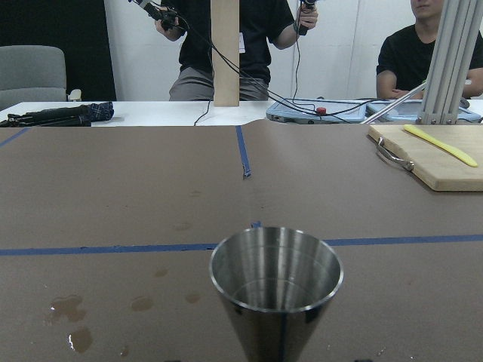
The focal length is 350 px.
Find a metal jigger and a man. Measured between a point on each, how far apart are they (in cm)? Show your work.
Metal jigger: at (277, 275), depth ≈ 15.3 cm
Man: at (406, 52), depth ≈ 171.7 cm
Difference in the image plane ≈ 104.4 cm
Depth difference = 171.7 - 15.3 = 156.4 cm
Total distance = sqrt(difference in the image plane^2 + depth difference^2) = sqrt(104.4^2 + 156.4^2) = 188.0 cm
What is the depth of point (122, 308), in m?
0.263
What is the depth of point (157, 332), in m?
0.243
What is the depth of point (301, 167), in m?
0.510
